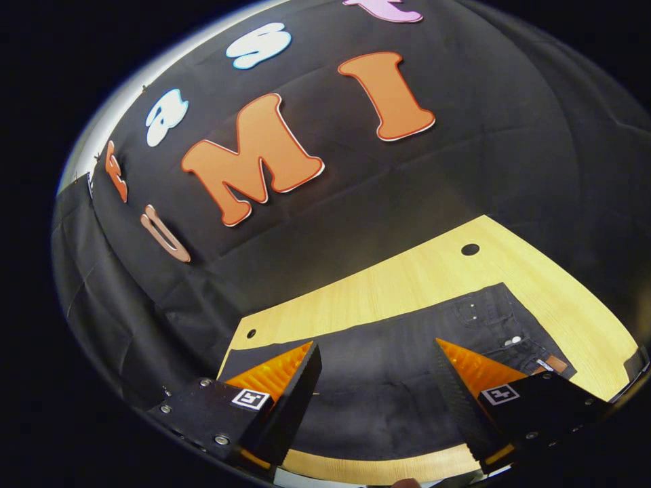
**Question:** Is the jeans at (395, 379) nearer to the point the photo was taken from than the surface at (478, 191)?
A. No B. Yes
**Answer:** B.

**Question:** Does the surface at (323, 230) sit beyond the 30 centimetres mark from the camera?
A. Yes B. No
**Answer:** A.

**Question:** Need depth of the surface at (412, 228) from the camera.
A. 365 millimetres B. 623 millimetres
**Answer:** B.

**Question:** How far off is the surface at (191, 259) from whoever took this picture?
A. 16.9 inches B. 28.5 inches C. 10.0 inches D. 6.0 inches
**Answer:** B.

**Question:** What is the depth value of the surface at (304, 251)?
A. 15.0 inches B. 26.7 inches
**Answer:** B.

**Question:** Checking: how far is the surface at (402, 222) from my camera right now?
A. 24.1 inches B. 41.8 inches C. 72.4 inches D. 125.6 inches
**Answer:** A.

